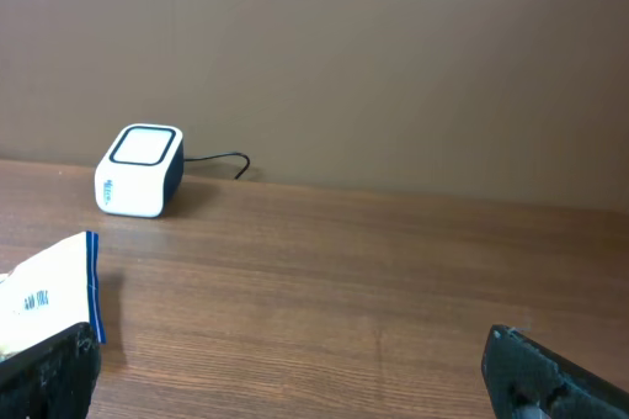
Should someone who says the printed barcode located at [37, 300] appears left of the gripper in the wrist camera view be corrected? -> no
Which sideways direction, right or left, would not bring the gripper nearer to the printed barcode as the camera sees it? -> right
